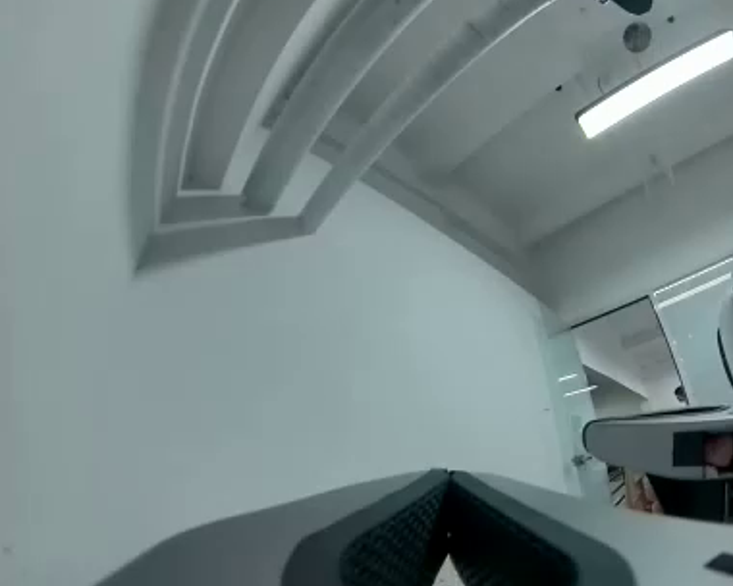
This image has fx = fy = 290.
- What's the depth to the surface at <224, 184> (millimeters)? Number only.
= 1156
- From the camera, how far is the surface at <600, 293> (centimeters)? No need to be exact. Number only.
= 231
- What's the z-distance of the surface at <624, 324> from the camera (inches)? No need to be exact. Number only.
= 103
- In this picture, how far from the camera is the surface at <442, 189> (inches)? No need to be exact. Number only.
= 99
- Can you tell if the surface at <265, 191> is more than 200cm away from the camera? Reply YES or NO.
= NO
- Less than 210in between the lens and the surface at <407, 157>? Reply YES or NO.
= YES
